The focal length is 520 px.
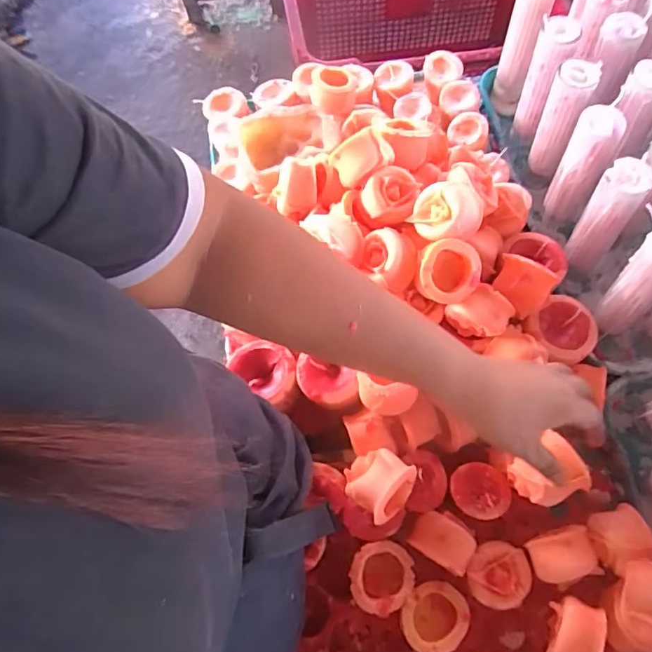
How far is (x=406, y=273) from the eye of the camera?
454 millimetres

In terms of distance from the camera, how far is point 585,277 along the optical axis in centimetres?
55.8

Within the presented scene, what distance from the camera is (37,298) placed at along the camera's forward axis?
19.7 centimetres

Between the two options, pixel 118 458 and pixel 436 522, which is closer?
pixel 118 458

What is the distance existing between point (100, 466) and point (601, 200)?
1.457 feet

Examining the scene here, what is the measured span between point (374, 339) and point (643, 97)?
36.9 centimetres

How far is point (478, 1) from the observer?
1021 millimetres

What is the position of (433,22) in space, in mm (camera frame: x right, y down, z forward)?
(229, -635, 1054)

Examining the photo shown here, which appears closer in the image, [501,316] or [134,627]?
[134,627]

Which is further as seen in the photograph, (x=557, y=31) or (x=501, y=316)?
(x=557, y=31)

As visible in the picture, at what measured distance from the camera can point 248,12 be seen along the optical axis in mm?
1881

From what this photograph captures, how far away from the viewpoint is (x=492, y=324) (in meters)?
0.447

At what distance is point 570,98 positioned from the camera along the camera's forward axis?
18.83 inches

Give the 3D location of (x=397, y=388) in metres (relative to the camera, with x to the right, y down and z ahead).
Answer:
(0.062, 0.052, 0.433)

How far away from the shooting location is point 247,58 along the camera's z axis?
5.849ft

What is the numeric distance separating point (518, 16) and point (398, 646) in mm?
664

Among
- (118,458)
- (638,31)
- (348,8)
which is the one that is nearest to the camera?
(118,458)

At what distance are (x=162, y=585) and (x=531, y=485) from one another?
12.71 inches

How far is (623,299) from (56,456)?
1.506 ft

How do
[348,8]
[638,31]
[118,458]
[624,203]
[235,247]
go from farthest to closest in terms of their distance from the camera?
1. [348,8]
2. [638,31]
3. [624,203]
4. [235,247]
5. [118,458]

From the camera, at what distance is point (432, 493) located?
0.454 metres

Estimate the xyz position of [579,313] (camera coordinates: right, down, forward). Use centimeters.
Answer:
(24.3, -1.3, 47.0)

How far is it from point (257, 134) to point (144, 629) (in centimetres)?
52.1
